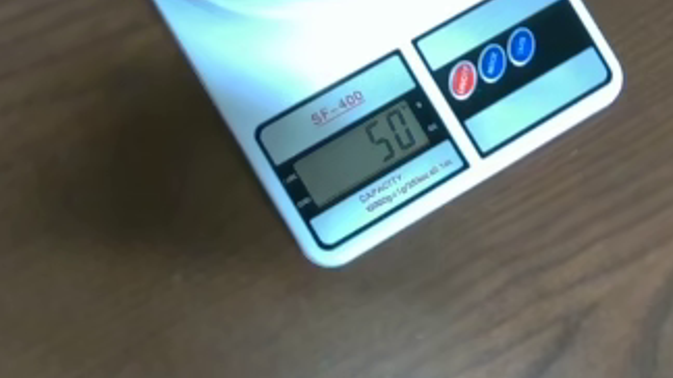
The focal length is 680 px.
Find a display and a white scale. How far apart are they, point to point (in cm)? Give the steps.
Display: at (389, 138), depth ≈ 26.9 cm
White scale: at (397, 82), depth ≈ 27.1 cm
Difference across the image ≈ 2.3 cm
Depth difference = 27.1 − 26.9 = 0.2 cm
Distance = √(difference across the image² + depth difference²) = √(2.3² + 0.2²) = 2.3 cm
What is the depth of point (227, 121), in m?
0.264
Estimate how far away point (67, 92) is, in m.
0.285
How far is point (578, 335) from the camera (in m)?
0.277
